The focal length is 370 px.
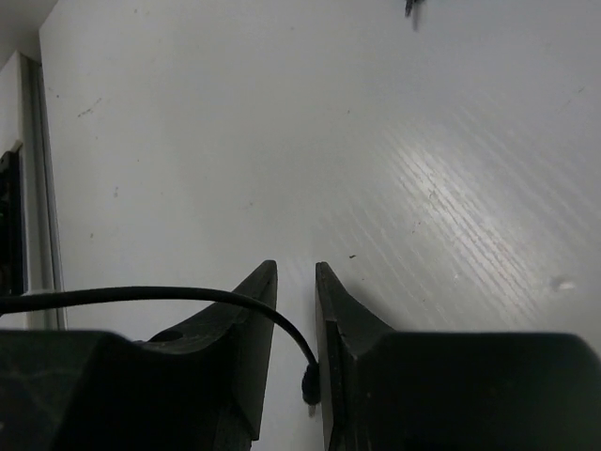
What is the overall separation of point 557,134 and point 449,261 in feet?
0.192

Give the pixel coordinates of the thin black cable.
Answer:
[169, 293]

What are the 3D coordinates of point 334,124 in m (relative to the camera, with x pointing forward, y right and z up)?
(0.185, 0.013, 0.049)

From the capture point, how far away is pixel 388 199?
6.24 inches

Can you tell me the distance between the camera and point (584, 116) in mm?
126

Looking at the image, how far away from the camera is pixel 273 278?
13.6 cm

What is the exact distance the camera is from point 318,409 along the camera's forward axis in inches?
5.96

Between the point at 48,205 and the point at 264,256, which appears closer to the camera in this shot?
the point at 264,256

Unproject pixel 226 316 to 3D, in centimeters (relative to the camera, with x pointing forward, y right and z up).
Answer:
(8.8, -2.0, -2.2)

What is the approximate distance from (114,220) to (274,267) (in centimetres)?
18.8

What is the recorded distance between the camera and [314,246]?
0.173m

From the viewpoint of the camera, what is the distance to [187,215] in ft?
0.752

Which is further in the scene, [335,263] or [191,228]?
[191,228]

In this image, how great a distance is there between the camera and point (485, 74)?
0.489 feet

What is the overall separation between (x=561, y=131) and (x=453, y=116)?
0.039 m

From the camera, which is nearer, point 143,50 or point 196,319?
point 196,319

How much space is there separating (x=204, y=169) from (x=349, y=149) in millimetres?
102

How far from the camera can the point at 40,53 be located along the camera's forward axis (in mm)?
520
